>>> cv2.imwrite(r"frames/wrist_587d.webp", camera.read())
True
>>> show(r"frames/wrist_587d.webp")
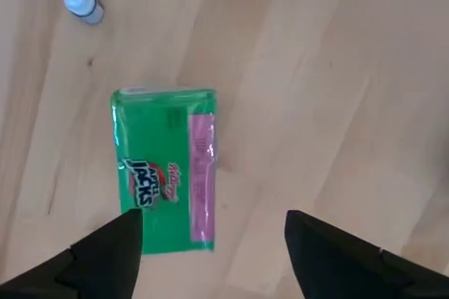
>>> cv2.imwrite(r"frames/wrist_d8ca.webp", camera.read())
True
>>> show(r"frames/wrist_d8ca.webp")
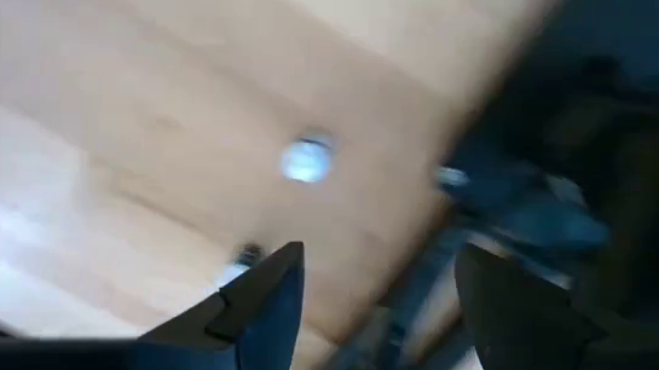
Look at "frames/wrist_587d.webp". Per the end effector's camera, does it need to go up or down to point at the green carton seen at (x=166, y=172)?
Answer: Up, toward the green carton seen at (x=166, y=172).
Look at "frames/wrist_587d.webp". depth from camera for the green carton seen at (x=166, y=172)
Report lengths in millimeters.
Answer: Around 126 millimeters.
